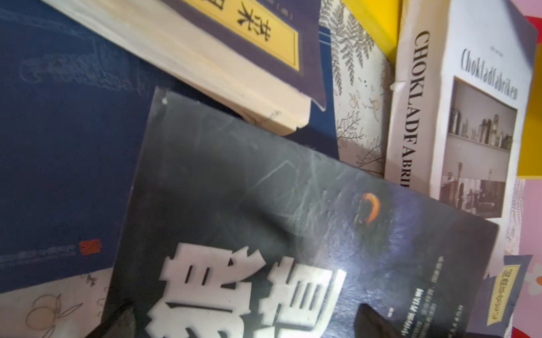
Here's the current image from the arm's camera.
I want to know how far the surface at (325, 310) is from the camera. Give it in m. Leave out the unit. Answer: 0.118
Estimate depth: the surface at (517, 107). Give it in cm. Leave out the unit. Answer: 27.9
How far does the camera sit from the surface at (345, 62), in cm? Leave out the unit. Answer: 19.8
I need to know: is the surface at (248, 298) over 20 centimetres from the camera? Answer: no
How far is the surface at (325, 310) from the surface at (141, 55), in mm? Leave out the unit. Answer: 141
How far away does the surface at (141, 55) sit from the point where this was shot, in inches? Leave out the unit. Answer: 3.6
